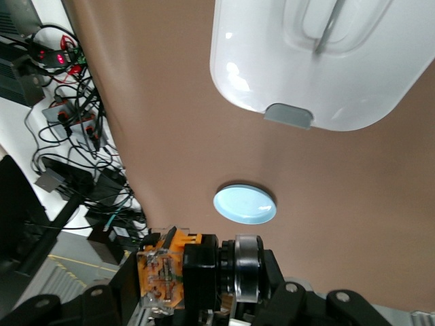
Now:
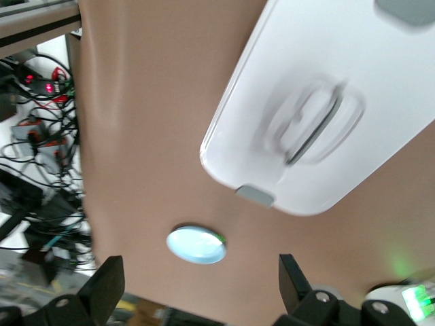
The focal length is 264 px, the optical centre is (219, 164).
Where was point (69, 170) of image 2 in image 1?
[106, 147]
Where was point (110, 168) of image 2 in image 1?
[140, 135]
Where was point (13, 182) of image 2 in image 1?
[64, 169]
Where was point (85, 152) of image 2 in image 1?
[113, 124]
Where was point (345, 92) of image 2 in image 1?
out of view
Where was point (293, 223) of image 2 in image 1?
[349, 159]
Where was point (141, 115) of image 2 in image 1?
[153, 65]
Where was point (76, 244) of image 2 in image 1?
[133, 222]
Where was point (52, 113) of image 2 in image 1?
[73, 88]
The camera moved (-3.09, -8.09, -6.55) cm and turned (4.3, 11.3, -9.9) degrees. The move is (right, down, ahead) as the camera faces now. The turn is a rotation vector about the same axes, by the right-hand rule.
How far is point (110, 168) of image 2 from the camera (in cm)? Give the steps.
Match in image 1: (140, 135)
Lens distortion: small
Without the rotation = (140, 135) rotated by (-4.3, -11.3, 9.9) degrees = (85, 135)
Shift in y = 135 − 168 = -33 px
Pixels from centre = 135 − 164 = -29 px
Depth = (focal length × move down − pixels from centre × move ahead) ÷ shift = (264 × (-8.09) − (-29) × (-6.55)) ÷ (-33) = (-2135.76 − 189.95) ÷ (-33) = -2325.71 ÷ (-33) = 70.5 cm
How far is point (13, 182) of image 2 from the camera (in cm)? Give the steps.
Match in image 1: (64, 169)
Lens distortion: small
Without the rotation = (64, 169) rotated by (-4.3, -11.3, 9.9) degrees = (-16, 155)
Shift in x = -16 − 13 = -29 px
Pixels from centre = -16 − 219 = -235 px
Depth = (focal length × move right − pixels from centre × move ahead) ÷ shift = (264 × (-3.09) − (-235) × (-6.55)) ÷ (-29) = (-815.76 − 1539.25) ÷ (-29) = -2355.01 ÷ (-29) = 81.2 cm
